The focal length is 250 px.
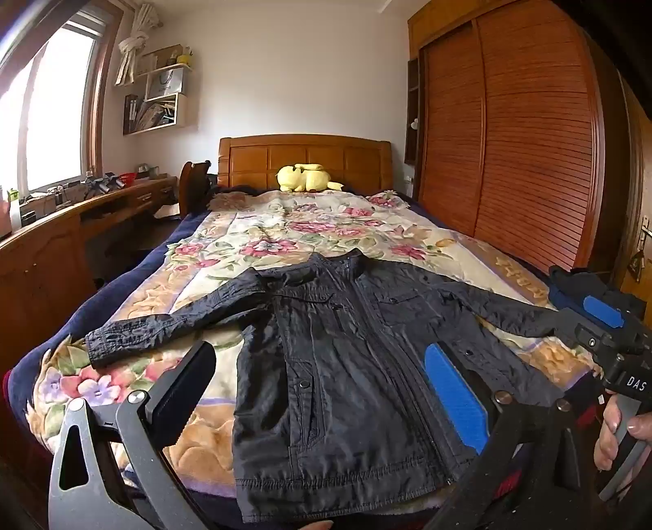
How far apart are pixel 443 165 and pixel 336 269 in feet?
3.742

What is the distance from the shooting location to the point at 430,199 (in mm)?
1510

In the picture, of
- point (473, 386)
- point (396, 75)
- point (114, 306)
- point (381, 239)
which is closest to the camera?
point (473, 386)

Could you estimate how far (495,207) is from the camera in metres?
0.931

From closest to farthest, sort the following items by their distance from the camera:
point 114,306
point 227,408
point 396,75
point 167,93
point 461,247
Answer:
point 227,408 → point 114,306 → point 461,247 → point 167,93 → point 396,75

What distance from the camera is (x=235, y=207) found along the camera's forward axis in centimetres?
140.1

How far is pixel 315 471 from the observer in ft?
0.677

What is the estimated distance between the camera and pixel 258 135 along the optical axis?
164.6cm

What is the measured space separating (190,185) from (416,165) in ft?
4.804

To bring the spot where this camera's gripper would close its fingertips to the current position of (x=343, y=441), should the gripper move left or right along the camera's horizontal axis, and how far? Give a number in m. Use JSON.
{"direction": "right", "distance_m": 0.028}

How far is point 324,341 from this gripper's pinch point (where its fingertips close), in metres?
0.306

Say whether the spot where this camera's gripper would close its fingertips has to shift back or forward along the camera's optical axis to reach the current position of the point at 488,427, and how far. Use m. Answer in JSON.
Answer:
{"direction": "back", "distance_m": 0.078}

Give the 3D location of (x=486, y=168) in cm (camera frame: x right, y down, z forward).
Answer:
(80.8, -51.7, 94.1)

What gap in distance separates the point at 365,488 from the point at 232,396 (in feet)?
0.728

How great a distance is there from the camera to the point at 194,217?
1.188 metres

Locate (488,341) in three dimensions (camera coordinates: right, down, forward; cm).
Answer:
(33.7, 13.3, 40.8)

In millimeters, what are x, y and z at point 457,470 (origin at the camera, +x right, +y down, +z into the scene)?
(155, 221, 187)

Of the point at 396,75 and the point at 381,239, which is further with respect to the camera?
the point at 396,75

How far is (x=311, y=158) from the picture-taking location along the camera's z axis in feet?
5.717

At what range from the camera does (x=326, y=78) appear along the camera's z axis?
1.538 m

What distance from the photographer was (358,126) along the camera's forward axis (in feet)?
5.744

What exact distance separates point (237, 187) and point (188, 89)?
3.320ft

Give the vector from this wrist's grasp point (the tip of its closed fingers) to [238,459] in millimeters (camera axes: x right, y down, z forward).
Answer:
(-87, 163, 76)

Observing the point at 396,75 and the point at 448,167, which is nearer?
the point at 448,167

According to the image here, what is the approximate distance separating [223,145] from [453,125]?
159.9 centimetres

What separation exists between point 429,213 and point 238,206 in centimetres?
119.8

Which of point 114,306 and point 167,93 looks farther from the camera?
point 167,93
